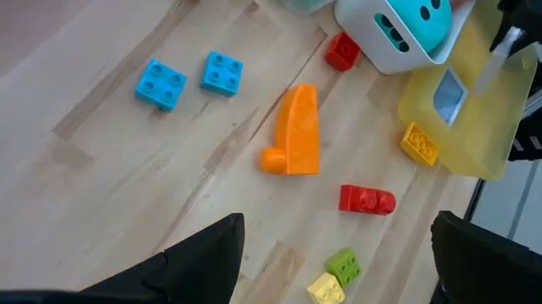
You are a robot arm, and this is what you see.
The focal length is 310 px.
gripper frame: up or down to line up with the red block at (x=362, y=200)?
In the gripper's frame, pointing straight at the red block at (x=362, y=200) requires the gripper to move down.
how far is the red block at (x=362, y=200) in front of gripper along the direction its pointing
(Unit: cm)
Estimated 22.7 cm.
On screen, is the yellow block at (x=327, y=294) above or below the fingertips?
In the picture, the yellow block at (x=327, y=294) is below the fingertips.
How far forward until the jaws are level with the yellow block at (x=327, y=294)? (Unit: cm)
18.0 cm along the approach axis.
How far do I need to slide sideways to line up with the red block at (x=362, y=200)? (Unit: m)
For the red block at (x=362, y=200): 0.050 m to the right.
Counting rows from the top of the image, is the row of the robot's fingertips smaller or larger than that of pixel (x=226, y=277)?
The row number is smaller for the robot's fingertips.
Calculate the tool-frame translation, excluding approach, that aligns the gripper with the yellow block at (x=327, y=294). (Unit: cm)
The in-plane displacement from the gripper axis to the yellow block at (x=327, y=294) amounts to 0.9 cm to the right and 19.3 cm down.
